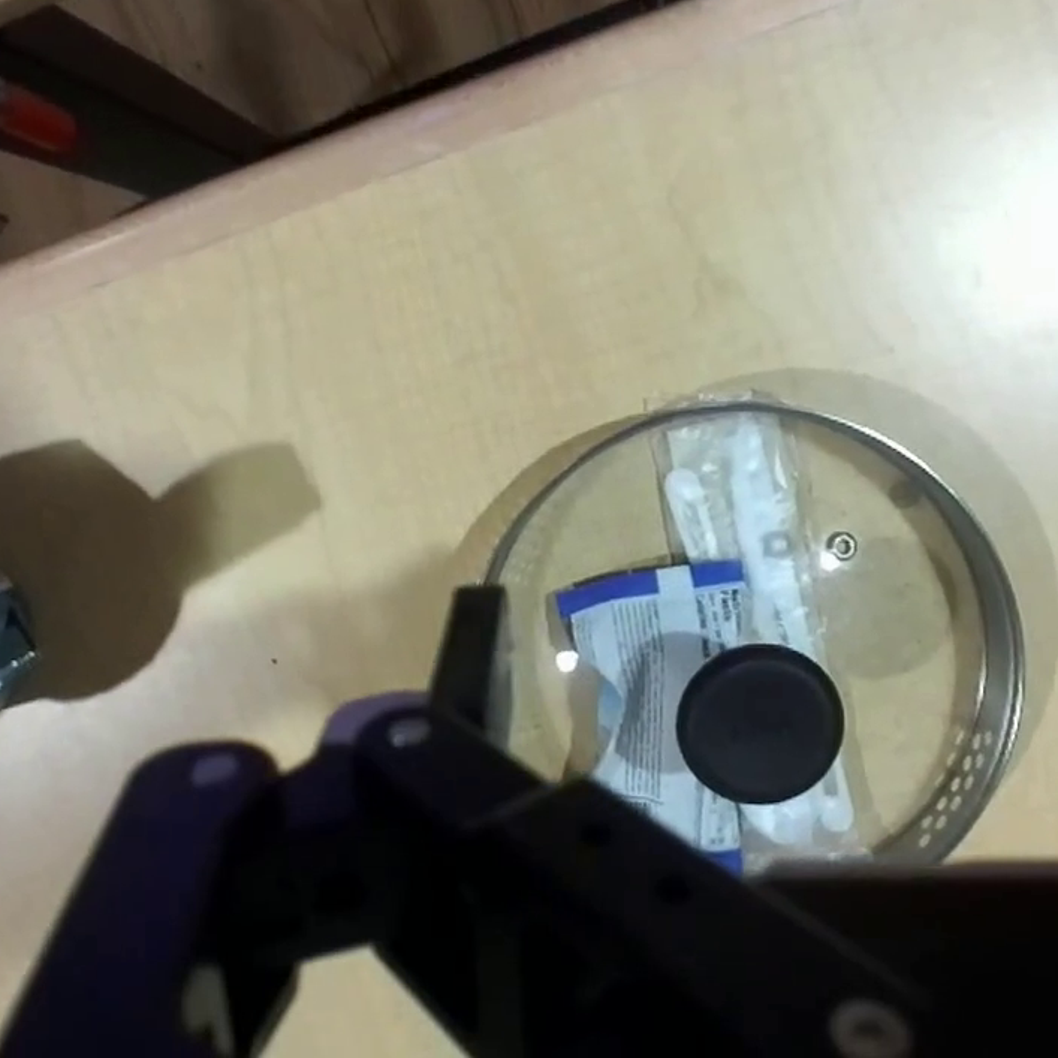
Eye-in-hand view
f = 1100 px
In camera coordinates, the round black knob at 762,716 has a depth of 0.35 m.
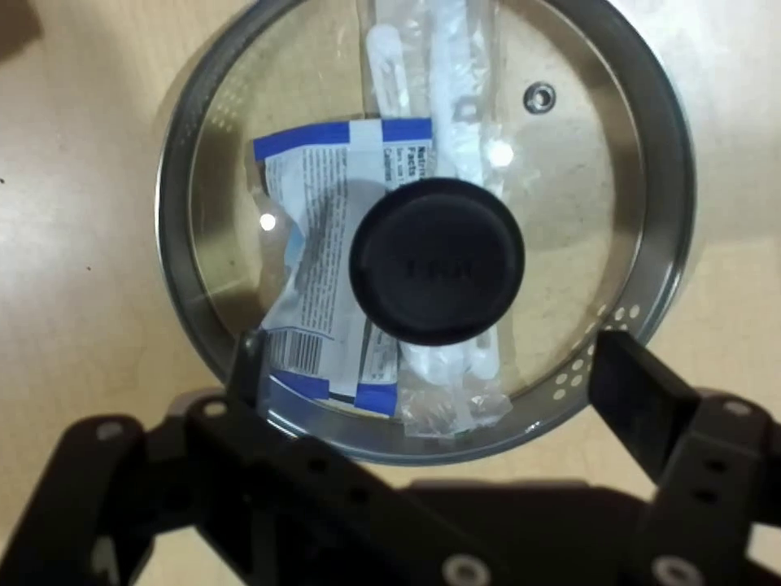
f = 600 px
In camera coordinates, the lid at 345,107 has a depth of 0.25 m.
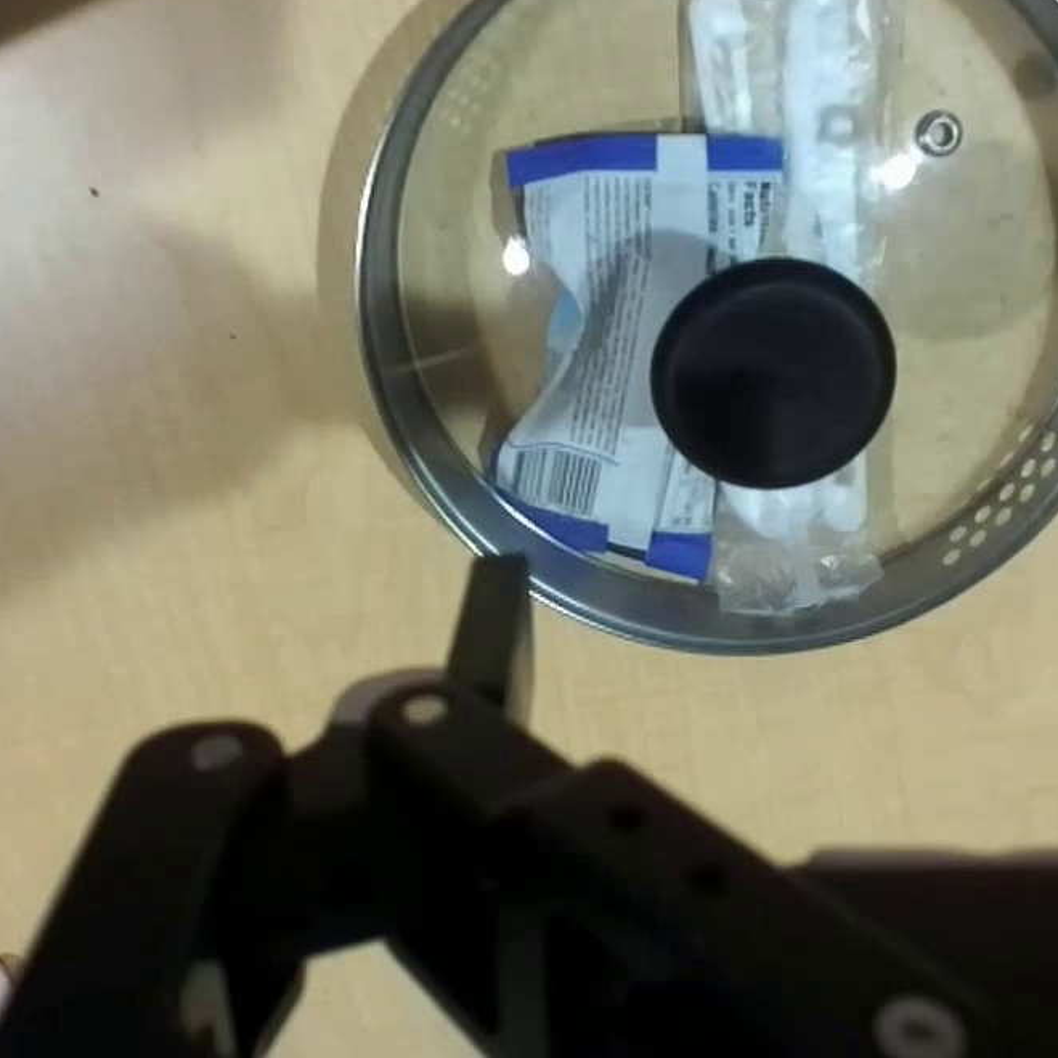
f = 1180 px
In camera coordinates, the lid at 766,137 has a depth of 0.31 m.
